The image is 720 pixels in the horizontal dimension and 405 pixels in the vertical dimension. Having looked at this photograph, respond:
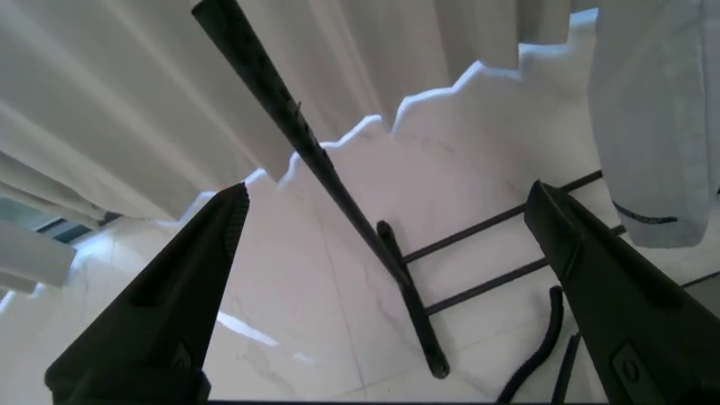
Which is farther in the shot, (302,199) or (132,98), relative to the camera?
(302,199)

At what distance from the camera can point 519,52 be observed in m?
1.07

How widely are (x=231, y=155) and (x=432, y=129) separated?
0.64m

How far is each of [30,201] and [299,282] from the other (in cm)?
93.1

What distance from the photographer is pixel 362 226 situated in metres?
0.59

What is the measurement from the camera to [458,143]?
1.05m

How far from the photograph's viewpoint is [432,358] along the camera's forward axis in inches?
29.45

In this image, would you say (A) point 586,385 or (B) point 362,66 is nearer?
(A) point 586,385

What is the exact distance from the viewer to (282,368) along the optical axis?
86.8 centimetres

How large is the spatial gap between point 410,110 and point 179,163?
752mm

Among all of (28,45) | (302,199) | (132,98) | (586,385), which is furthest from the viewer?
(302,199)

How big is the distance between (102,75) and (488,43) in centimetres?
104.8

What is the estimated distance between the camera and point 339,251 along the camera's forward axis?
99.2 cm

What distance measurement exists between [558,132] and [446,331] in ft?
1.97

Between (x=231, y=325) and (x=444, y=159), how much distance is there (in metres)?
0.75

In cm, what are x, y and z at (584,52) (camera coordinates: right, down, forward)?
(67.6, -45.2, 107.2)

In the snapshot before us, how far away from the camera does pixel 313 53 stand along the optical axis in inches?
39.12

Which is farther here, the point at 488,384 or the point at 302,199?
the point at 302,199

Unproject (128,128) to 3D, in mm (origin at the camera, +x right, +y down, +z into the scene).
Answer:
(-645, -213, 1020)

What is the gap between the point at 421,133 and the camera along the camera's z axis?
1116 millimetres

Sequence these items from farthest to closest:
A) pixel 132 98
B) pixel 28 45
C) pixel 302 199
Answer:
pixel 302 199 > pixel 132 98 > pixel 28 45

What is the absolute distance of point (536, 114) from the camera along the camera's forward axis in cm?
101.2

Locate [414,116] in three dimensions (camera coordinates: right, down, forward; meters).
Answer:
(0.183, -0.279, 1.160)
